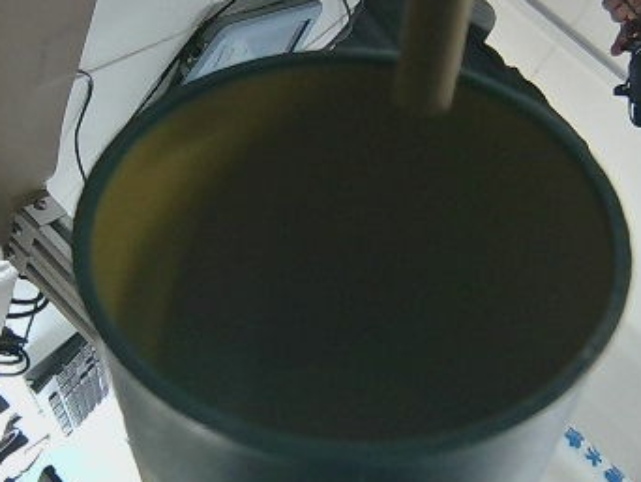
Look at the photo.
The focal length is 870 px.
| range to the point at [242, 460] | 4.1 inches |
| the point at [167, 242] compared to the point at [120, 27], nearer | The point at [167, 242] |
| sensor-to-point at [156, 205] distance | 6.0 inches |
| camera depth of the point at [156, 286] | 6.3 inches |
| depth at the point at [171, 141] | 5.9 inches |
